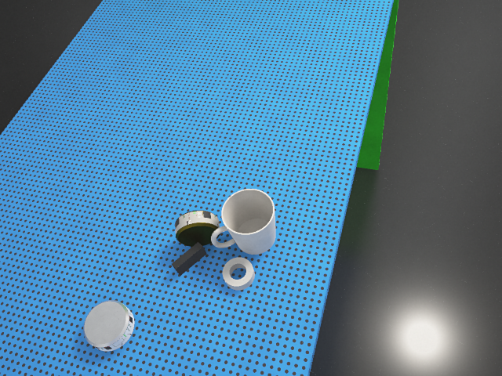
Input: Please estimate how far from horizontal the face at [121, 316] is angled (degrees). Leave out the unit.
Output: 0
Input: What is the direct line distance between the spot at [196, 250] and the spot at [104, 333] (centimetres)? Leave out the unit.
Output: 21.5
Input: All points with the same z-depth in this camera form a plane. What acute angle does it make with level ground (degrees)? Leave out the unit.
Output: 36
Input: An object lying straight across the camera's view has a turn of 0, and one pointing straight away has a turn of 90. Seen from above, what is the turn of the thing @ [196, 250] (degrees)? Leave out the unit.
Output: 41
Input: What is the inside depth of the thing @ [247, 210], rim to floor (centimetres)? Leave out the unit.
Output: 9.2
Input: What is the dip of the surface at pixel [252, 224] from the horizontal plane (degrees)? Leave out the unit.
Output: 1
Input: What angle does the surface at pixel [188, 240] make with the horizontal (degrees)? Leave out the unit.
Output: 90
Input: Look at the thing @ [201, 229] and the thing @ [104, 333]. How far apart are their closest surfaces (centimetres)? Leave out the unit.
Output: 15.1
